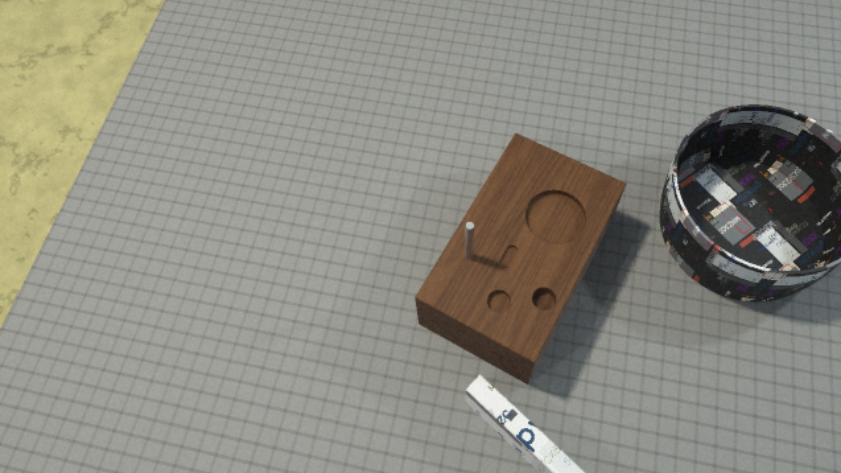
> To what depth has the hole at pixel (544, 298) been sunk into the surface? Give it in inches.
0.4 inches
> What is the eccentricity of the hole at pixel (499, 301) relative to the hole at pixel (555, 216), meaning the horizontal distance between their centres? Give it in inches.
3.2 inches
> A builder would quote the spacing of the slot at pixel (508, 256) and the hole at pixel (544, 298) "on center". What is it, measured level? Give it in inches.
1.6 inches
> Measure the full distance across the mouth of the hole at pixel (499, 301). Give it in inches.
0.7 inches
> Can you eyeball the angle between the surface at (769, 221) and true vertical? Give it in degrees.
90 deg
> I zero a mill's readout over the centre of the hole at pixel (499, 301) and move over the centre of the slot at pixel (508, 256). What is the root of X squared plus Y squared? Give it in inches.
1.4 inches
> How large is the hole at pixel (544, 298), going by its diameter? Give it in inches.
0.7 inches
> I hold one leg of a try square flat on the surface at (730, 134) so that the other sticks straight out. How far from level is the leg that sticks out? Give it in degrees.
4 deg
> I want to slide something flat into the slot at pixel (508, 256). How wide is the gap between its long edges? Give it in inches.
0.3 inches
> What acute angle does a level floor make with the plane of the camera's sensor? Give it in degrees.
24 deg
